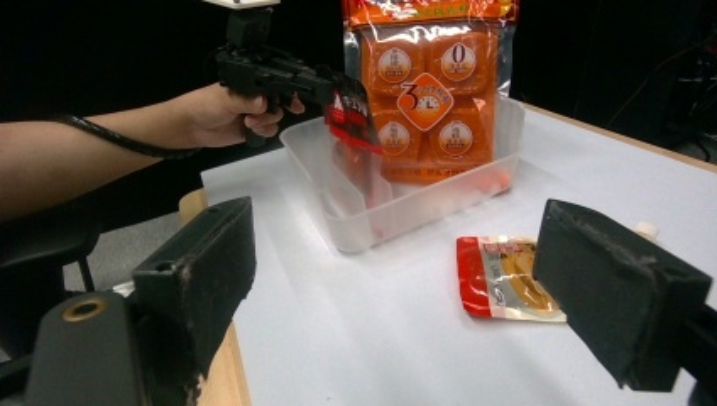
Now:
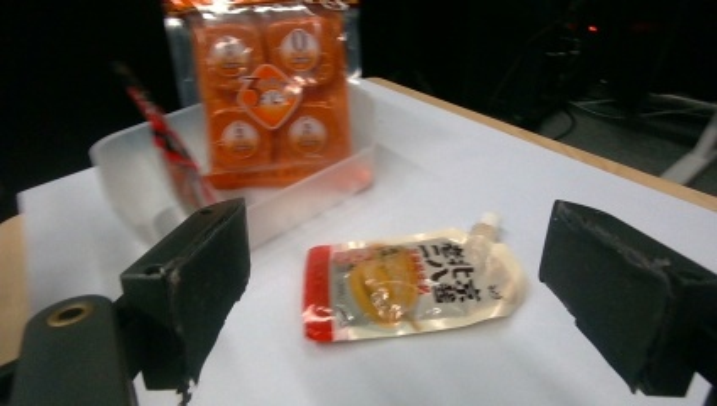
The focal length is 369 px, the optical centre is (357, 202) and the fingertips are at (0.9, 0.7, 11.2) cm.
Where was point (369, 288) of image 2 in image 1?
[523, 275]
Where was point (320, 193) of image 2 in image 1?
[461, 192]
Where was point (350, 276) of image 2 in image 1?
[504, 263]
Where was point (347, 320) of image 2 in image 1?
[503, 301]
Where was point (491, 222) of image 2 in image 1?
[648, 231]
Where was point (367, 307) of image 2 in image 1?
[522, 291]
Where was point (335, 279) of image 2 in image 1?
[489, 265]
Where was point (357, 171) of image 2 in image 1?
[498, 175]
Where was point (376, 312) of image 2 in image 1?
[530, 297]
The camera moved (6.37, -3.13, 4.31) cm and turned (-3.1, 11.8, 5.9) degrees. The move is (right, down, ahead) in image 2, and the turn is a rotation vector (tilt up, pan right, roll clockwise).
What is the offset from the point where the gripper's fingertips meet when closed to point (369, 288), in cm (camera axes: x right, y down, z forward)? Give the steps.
Same point in image 1: (523, 275)
Lens distortion: small
Corrected for the turn = (523, 275) rotated by (3.1, -11.8, -5.9) degrees = (442, 238)
Shift in x = 442 - 369 = 73 px
Pixels from centre = 442 - 357 = 85 px
Depth = (focal length × move right - pixels from centre × move ahead) / shift = (369 × 6.37 - 85 × 4.31) / 73 = (2350.53 - 366.35) / 73 = 1984.18 / 73 = 27.2 cm
Right of the camera = (x - centre x) × depth / focal length = (369 - 357) × 27.2 / 369 = 0.9 cm
Down from the camera = (y - centre y) × depth / focal length = (288 - 202) × 27.2 / 369 = 6.3 cm
From the fingertips = (right, down, depth) - fingertips = (0.9, 6.3, 27.2) - (0.9, 0.7, 11.2) = (0.0, 5.6, 16.0) cm
Between the fingers? no
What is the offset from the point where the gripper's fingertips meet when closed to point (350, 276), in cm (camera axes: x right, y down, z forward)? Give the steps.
Same point in image 1: (504, 263)
Lens distortion: small
Corrected for the turn = (504, 263) rotated by (3.1, -11.8, -5.9) degrees = (425, 229)
Shift in x = 425 - 350 = 75 px
Pixels from centre = 425 - 357 = 68 px
Depth = (focal length × move right - pixels from centre × move ahead) / shift = (369 × 6.37 - 68 × 4.31) / 75 = (2350.53 - 293.08) / 75 = 2057.45 / 75 = 27.4 cm
Right of the camera = (x - centre x) × depth / focal length = (350 - 357) × 27.4 / 369 = -0.5 cm
Down from the camera = (y - centre y) × depth / focal length = (276 - 202) × 27.4 / 369 = 5.5 cm
From the fingertips = (right, down, depth) - fingertips = (-0.5, 5.5, 27.4) - (0.9, 0.7, 11.2) = (-1.4, 4.8, 16.2) cm
Between the fingers? no
